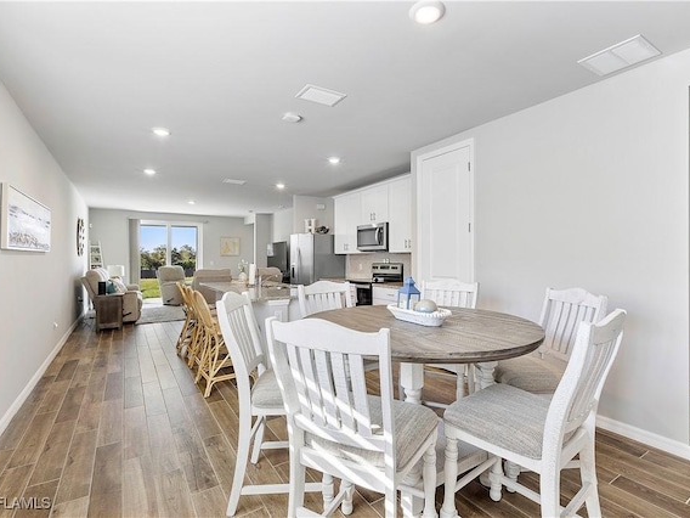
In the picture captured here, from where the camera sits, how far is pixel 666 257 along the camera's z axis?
2172 mm

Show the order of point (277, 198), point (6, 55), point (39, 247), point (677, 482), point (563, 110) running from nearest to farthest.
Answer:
point (677, 482)
point (6, 55)
point (563, 110)
point (39, 247)
point (277, 198)

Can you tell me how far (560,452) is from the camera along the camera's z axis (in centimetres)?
123

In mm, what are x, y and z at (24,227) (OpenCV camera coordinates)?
(-2583, -251, 3024)

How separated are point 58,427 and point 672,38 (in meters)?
4.49

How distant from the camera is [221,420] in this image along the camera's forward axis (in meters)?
2.65

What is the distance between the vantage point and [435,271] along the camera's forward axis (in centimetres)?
377

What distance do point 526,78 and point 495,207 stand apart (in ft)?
3.57

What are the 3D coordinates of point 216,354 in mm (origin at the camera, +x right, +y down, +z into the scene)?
(-1168, 873, 3369)

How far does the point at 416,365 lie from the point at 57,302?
4.92 m

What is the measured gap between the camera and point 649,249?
2.25 m

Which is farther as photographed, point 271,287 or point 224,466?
point 271,287

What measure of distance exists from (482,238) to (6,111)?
3.85 metres

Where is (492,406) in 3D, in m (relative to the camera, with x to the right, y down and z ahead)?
(0.62, 0.61, 1.49)

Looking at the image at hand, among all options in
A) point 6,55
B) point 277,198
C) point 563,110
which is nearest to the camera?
point 6,55

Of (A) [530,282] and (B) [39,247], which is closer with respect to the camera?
(A) [530,282]

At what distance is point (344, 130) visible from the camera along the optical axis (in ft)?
11.4

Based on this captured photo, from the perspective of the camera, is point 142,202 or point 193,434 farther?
point 142,202

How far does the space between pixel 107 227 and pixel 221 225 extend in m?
2.82

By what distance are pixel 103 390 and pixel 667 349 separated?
14.0ft

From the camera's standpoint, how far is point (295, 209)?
6923 mm

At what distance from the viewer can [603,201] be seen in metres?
2.46

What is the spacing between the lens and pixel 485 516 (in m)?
1.64
